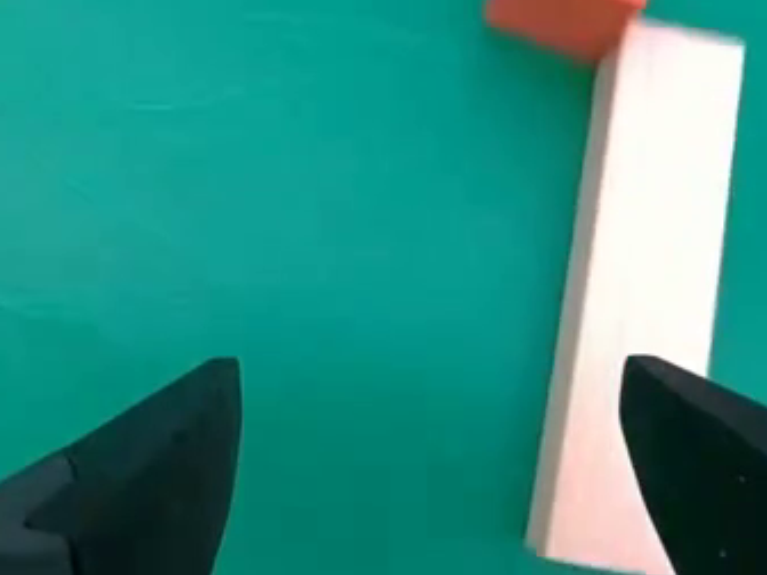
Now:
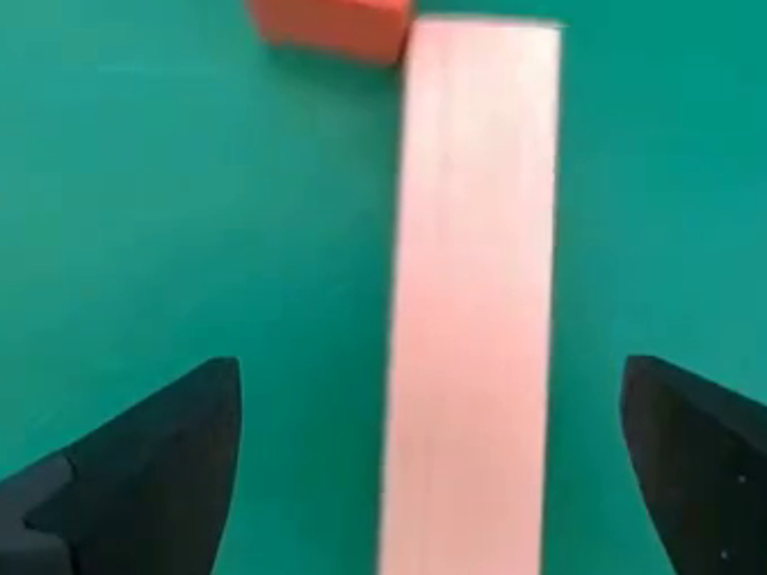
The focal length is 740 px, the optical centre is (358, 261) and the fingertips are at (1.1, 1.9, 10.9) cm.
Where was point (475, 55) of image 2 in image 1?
[675, 57]
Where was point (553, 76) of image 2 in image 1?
[738, 85]
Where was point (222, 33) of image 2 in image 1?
[452, 20]
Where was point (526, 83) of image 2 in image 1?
[715, 87]
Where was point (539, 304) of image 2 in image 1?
[708, 290]
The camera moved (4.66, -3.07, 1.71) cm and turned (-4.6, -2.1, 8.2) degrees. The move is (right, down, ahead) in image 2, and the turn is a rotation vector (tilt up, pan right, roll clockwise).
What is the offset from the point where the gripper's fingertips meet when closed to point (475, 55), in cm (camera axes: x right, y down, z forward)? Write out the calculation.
In image 1: (675, 57)
Lens distortion: small
With the camera's turn undone = (675, 57) rotated by (4.6, 2.1, -8.2) degrees = (679, -60)
Parallax in x = 679 - 475 = 204 px
Pixels from centre = 679 - 358 = 321 px
Depth = (focal length * move right - pixels from centre * move ahead) / parallax = (740 * 4.66 - 321 * 1.71) / 204 = (3448.4 - 548.91) / 204 = 2899.49 / 204 = 14.2 cm
Right of the camera = (x - centre x) * depth / focal length = (475 - 358) * 14.2 / 740 = 2.2 cm
Down from the camera = (y - centre y) * depth / focal length = (55 - 261) * 14.2 / 740 = -4.0 cm
From the fingertips = (right, down, depth) - fingertips = (2.2, -4.0, 14.2) - (1.1, 1.9, 10.9) = (1.1, -5.9, 3.3) cm
Between the fingers? no
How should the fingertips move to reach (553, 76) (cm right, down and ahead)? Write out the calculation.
In image 1: (738, 85)
Lens distortion: small
With the camera's turn undone = (738, 85) rotated by (4.6, 2.1, -8.2) degrees = (748, -41)
Parallax in x = 748 - 553 = 195 px
Pixels from centre = 748 - 358 = 390 px
Depth = (focal length * move right - pixels from centre * move ahead) / parallax = (740 * 4.66 - 390 * 1.71) / 195 = (3448.4 - 666.9) / 195 = 2781.5 / 195 = 14.3 cm
Right of the camera = (x - centre x) * depth / focal length = (553 - 358) * 14.3 / 740 = 3.8 cm
Down from the camera = (y - centre y) * depth / focal length = (76 - 261) * 14.3 / 740 = -3.6 cm
From the fingertips = (right, down, depth) - fingertips = (3.8, -3.6, 14.3) - (1.1, 1.9, 10.9) = (2.7, -5.5, 3.4) cm
Between the fingers? no
